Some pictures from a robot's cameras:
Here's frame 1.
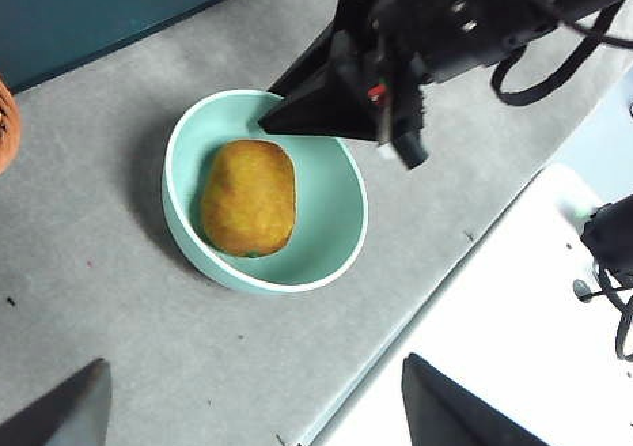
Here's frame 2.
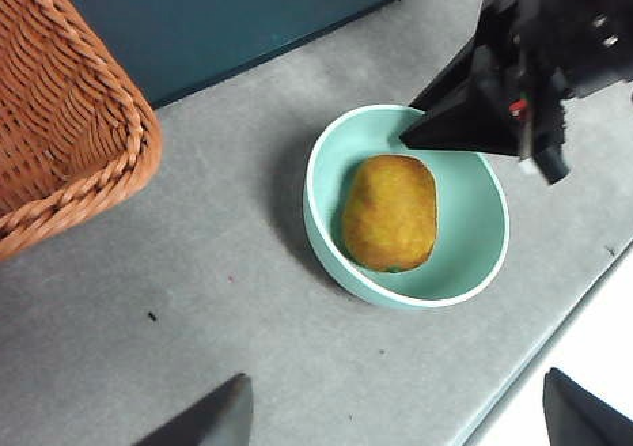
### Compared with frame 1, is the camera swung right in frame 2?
no

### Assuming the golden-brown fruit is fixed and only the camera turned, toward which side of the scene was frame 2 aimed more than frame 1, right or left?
left

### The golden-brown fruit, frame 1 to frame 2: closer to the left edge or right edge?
right edge

